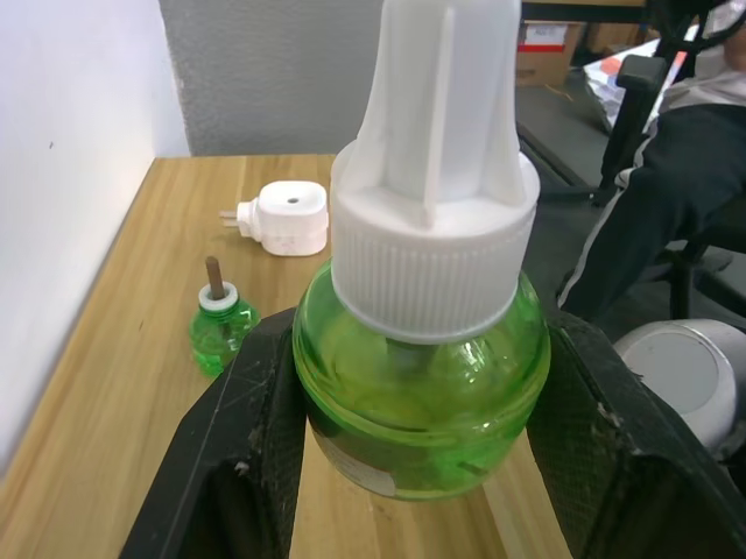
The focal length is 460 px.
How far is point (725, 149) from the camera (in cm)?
90.6
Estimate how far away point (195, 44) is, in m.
0.538
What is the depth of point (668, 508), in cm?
5.6
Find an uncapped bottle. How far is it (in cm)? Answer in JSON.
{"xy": [220, 331], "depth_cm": 25.0}
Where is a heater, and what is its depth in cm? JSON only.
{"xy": [288, 216], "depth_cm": 33.5}
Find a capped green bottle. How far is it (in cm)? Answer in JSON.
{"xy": [420, 349], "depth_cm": 6.2}
